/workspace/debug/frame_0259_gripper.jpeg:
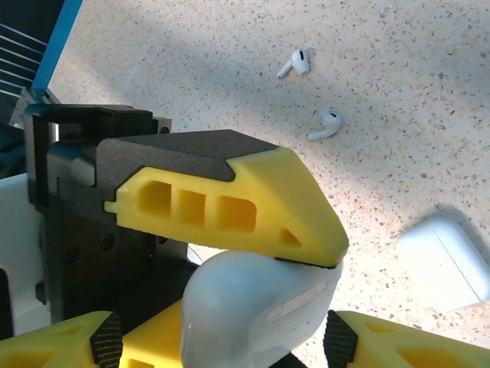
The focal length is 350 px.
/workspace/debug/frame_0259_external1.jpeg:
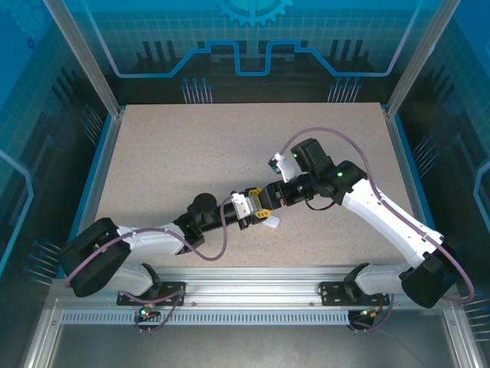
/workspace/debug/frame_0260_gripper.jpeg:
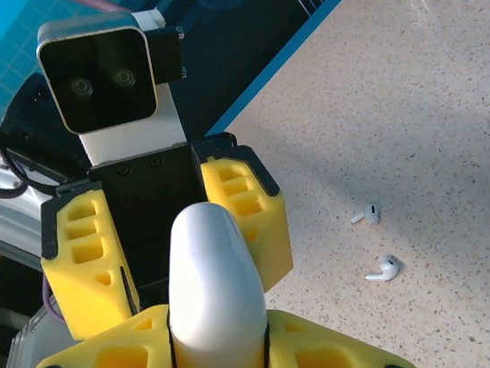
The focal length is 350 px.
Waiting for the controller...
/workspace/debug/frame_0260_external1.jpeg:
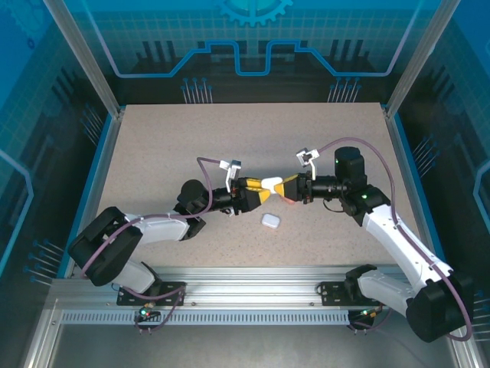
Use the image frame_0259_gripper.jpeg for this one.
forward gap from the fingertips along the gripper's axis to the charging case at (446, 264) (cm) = 12
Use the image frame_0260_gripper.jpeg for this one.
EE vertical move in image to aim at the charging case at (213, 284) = up
